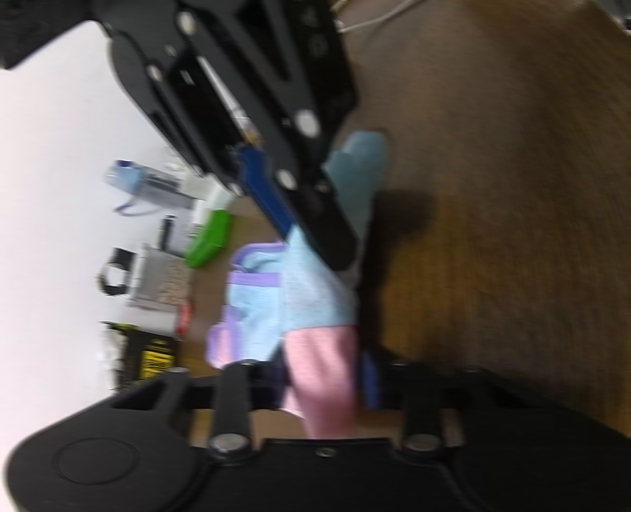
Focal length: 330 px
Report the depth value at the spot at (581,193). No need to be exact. The camera is separated from the spot at (581,193) by 89 millimeters.
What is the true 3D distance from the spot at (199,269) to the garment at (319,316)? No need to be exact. The direct distance between the spot at (199,269) and the garment at (319,316) works out to 508 millimeters.
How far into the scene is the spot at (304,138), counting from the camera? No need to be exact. The z-distance from the camera to the spot at (304,138) is 79 millimeters.
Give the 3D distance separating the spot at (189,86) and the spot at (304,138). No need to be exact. The Euclidean distance from the spot at (189,86) to the spot at (304,138) measures 65 millimeters.
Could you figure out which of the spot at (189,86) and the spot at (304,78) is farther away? Of the two, the spot at (189,86) and the spot at (304,78), the farther is the spot at (189,86).
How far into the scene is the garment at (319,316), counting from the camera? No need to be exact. In camera coordinates, the garment at (319,316) has a depth of 125 millimeters.
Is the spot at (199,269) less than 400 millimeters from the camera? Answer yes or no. no
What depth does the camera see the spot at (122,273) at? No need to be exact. From where the picture was taken, the spot at (122,273) is about 574 millimeters away.
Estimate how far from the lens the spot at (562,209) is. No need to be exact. The z-distance from the camera to the spot at (562,209) is 95 millimeters.
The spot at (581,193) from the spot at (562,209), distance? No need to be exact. The spot at (581,193) and the spot at (562,209) sit about 10 millimeters from each other.
